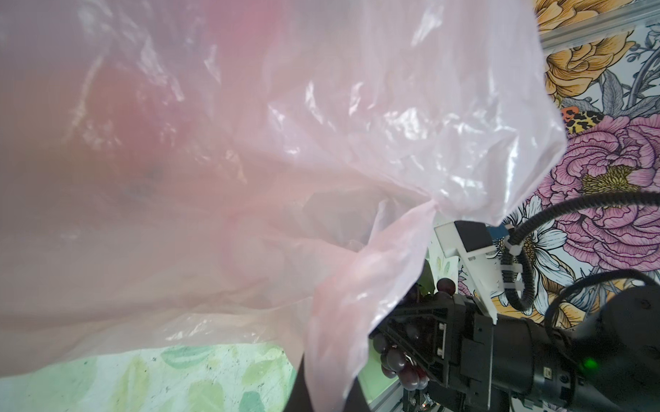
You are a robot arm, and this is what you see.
In this picture, how far from the camera is the spot at pixel (399, 363)? Measure in cm. Number only.

24.3

what is distance of the spot at pixel (562, 91) to the camera
Measure in cm. Number only.

64.1

Say the depth of the spot at pixel (580, 161). Measure in cm. Number only.

61.6

Depth estimate for the spot at pixel (578, 96), please. Measure in cm. Number only.

62.1

